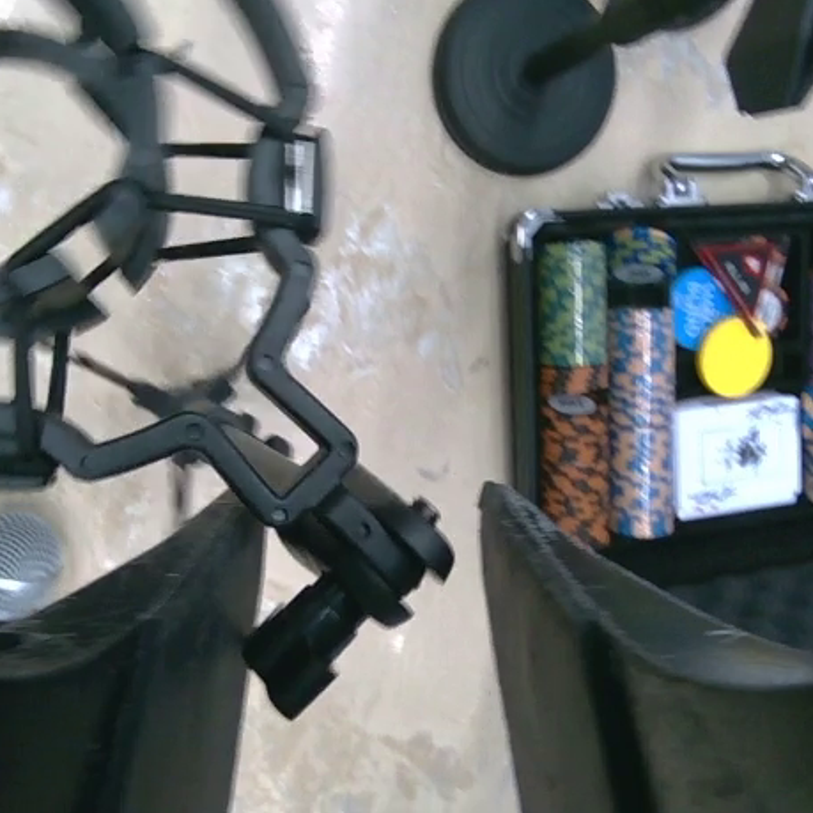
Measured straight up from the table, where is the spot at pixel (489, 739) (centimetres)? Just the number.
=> 0.0
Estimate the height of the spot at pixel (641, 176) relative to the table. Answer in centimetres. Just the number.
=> 0.0
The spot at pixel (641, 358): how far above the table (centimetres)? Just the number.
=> 4.4
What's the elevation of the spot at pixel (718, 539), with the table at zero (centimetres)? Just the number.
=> 3.8
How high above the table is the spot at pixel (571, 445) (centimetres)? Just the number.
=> 4.3
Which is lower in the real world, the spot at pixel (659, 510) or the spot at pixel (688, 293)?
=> spot at pixel (688, 293)
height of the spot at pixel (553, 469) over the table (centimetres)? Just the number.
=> 3.7
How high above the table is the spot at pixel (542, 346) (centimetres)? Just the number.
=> 3.2
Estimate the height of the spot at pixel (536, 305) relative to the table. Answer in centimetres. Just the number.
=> 3.0
